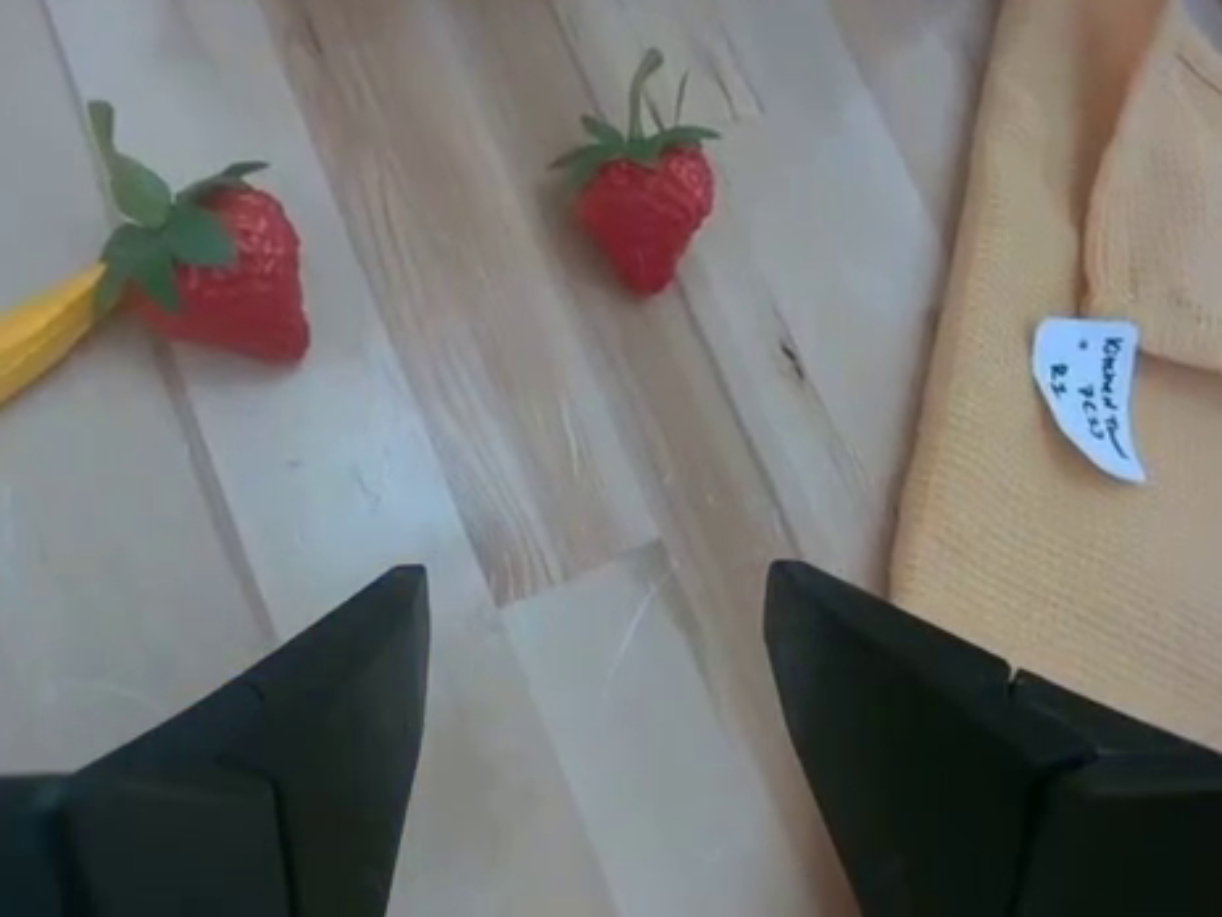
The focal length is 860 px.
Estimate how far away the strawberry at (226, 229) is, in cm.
15.1
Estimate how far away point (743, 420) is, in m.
0.216
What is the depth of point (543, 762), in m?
0.176
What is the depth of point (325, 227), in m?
0.190
